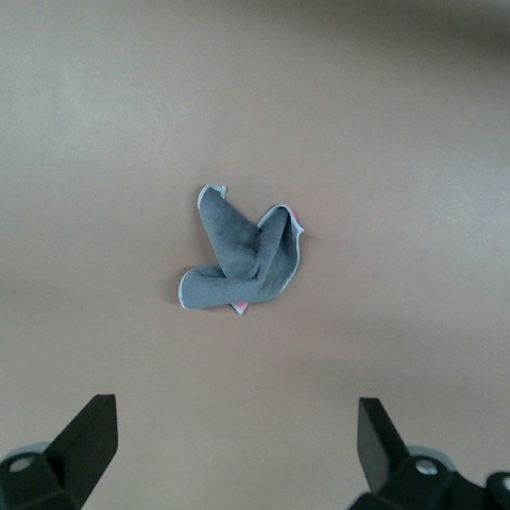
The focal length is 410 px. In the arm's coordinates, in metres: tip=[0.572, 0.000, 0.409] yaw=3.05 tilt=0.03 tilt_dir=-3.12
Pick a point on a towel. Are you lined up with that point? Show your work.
Towel: at (241, 260)
Going straight down, the gripper lands at: (249, 272)
Error right in the image: about -0.009 m
Error up in the image: about 0.014 m
Image right, in the arm's axes = (cos(yaw), sin(yaw)) = (cos(3.05), sin(3.05)) = (-0.996, 0.091)
Image up, in the arm's axes = (-sin(yaw), cos(yaw)) = (-0.091, -0.996)
Move = error right * image right + error up * image up = -0.009 * (-0.996, 0.091) + 0.014 * (-0.091, -0.996) = (0.008, -0.015) m
Target = tip + move = (0.572, 0.000) + (0.008, -0.015) = (0.580, -0.015) m
Length of the move = sqrt(0.008^2 + (-0.015)^2) = 0.017 m
Lined up (within 0.02 m)? 0.017 < 0.02, so yes
